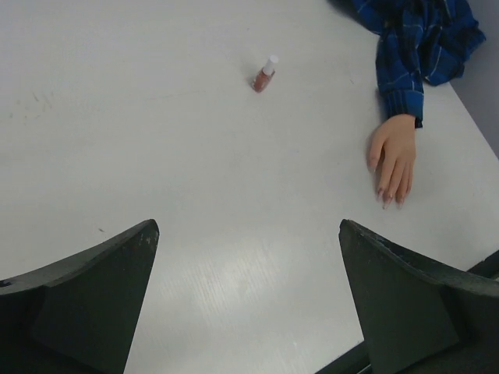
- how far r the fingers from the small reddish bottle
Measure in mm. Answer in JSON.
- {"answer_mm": 408}
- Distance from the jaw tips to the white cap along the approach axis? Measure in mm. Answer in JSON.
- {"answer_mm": 384}
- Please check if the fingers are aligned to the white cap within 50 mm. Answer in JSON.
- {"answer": false}
